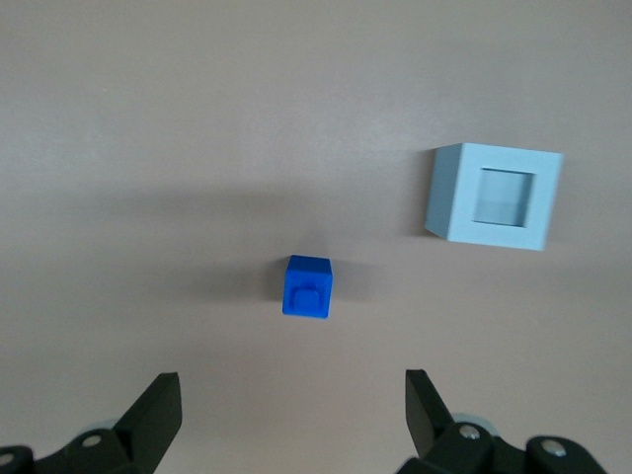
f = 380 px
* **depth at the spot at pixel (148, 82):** 40.6 centimeters
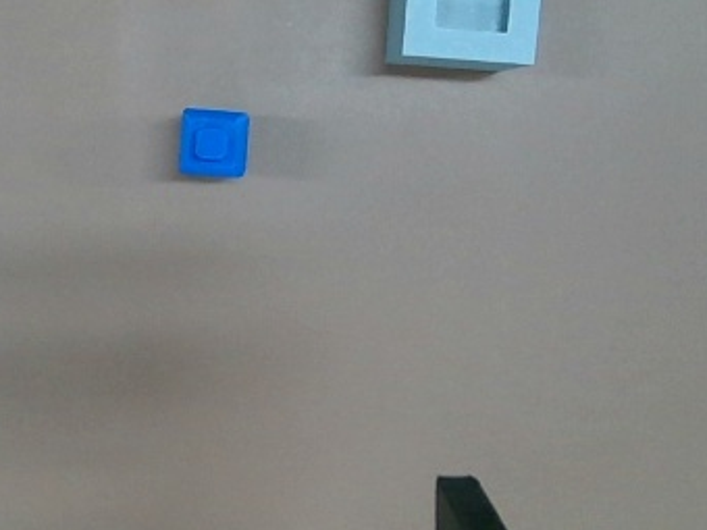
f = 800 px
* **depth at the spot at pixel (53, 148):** 60.2 centimeters
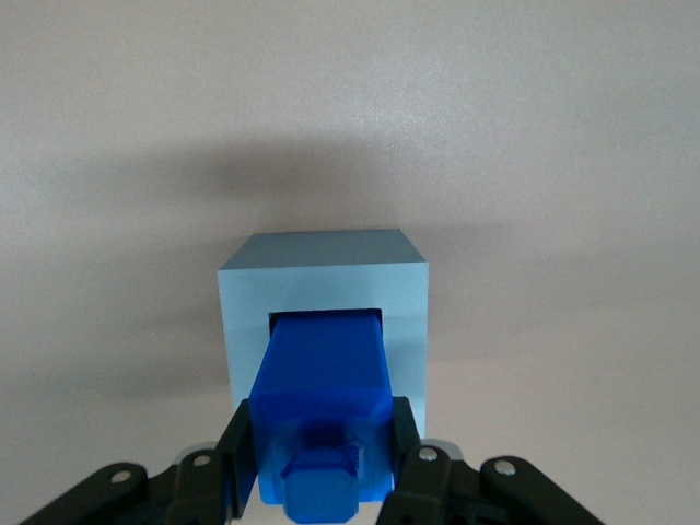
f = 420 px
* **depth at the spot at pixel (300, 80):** 23.6 centimeters
